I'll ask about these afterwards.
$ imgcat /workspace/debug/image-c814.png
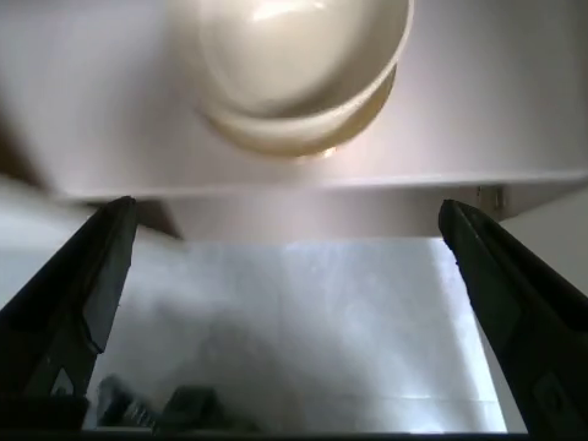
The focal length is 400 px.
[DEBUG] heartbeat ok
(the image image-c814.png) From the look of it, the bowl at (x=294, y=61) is 0.253 m from the camera.
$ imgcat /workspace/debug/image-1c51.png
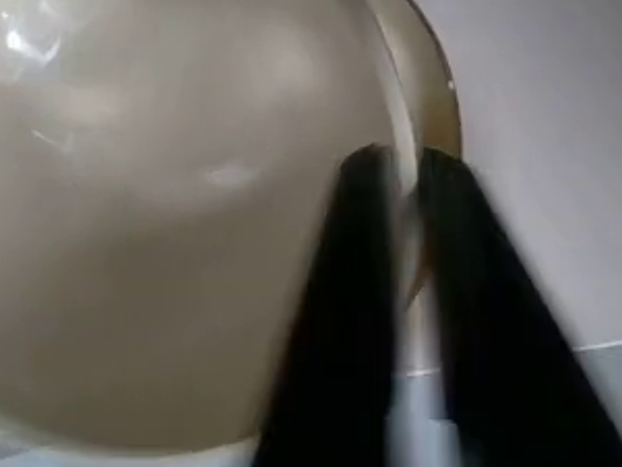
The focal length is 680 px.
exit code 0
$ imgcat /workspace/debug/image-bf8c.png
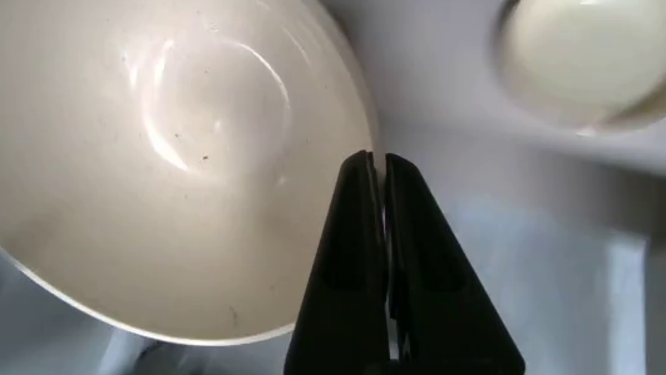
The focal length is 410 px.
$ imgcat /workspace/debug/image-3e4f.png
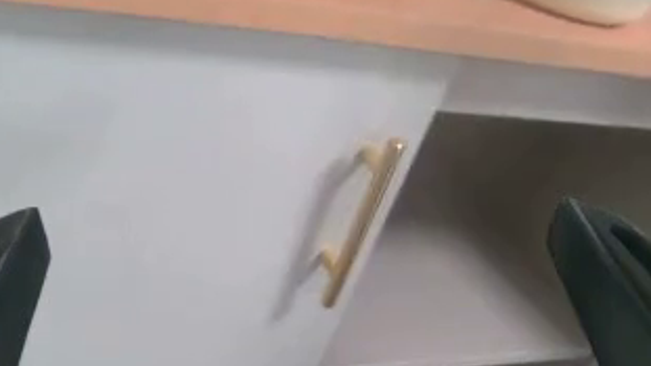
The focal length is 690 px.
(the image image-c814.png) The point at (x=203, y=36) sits 0.261 m from the camera.
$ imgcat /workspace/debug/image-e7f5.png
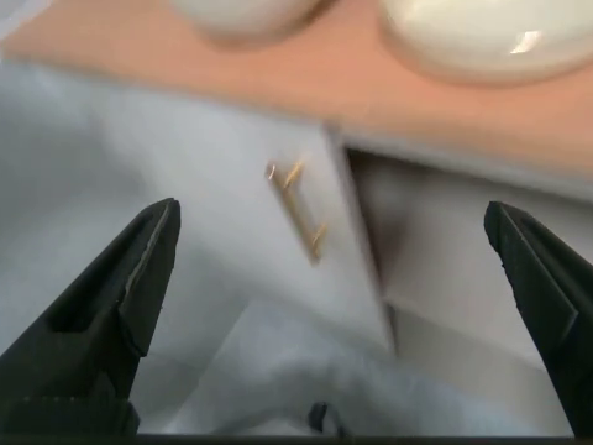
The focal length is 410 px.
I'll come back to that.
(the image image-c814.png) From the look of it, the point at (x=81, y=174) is 0.284 m from the camera.
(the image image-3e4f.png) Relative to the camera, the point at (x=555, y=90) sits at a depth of 0.443 m.
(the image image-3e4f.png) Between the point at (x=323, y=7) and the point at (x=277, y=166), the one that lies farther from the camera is the point at (x=277, y=166).
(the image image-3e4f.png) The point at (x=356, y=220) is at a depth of 0.425 m.
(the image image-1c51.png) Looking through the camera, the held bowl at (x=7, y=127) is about 0.181 m away.
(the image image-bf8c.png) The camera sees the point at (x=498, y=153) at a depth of 0.521 m.
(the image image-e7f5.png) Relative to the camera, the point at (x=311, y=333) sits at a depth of 0.979 m.
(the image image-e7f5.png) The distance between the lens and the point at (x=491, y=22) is 0.219 m.
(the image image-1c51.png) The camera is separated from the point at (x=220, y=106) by 0.172 m.
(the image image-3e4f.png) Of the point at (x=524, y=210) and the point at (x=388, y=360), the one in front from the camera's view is the point at (x=388, y=360).
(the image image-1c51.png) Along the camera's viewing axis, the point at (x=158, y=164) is 0.181 m out.
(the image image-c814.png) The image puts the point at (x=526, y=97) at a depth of 0.280 m.
